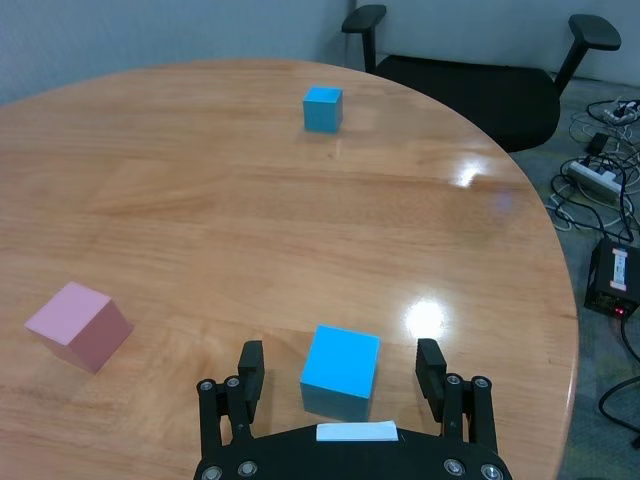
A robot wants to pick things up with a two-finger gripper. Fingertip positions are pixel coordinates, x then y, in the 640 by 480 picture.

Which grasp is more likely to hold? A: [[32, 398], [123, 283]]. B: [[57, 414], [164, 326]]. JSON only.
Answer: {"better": "A", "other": "slips"}

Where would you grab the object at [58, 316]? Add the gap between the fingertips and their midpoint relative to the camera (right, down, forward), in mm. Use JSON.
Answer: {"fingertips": [[34, 404], [137, 283]], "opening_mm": 78, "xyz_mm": [-121, 51, 212]}

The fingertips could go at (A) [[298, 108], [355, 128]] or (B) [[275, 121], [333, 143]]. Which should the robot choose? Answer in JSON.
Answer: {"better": "A", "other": "slips"}

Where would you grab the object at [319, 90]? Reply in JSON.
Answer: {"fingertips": [[298, 116], [351, 120]]}

